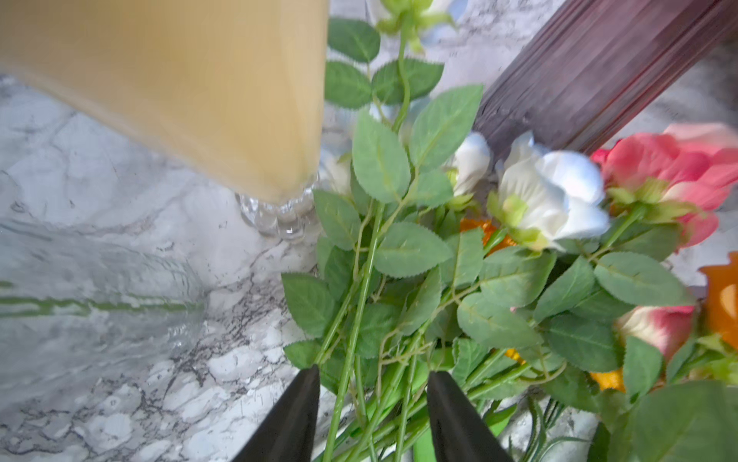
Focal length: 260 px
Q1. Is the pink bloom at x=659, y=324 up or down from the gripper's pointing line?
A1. down

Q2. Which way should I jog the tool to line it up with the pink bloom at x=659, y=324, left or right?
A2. right

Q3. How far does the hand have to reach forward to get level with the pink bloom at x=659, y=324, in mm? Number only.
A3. 62

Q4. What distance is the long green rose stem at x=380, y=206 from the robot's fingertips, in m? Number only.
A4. 0.098

